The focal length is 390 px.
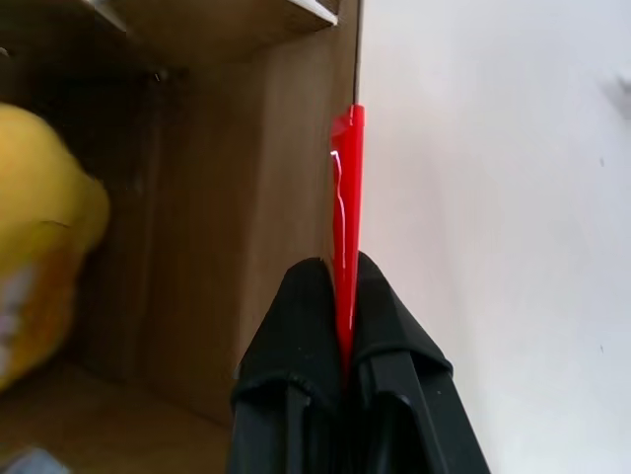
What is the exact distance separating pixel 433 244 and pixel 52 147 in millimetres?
162

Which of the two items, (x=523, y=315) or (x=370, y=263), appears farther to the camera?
(x=523, y=315)

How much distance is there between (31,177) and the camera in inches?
5.35

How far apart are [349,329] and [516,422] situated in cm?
15.2

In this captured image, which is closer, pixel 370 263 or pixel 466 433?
pixel 466 433

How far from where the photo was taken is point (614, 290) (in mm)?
172

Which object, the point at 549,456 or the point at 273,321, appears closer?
the point at 273,321

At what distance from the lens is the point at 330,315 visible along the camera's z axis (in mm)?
66

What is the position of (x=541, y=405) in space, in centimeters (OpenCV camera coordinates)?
(10.2, 7.6, 16.9)

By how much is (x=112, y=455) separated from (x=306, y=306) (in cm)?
9.0

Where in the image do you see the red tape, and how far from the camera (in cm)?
[346, 217], 6.8 cm

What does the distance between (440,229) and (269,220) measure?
0.268ft

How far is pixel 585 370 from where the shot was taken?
16.9 cm

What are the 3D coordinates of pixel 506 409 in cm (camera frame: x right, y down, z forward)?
(8.7, 7.8, 17.0)

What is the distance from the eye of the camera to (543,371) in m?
0.171

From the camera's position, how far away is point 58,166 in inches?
5.68

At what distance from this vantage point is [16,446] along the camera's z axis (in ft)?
0.388

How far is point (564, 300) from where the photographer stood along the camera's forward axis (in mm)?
173
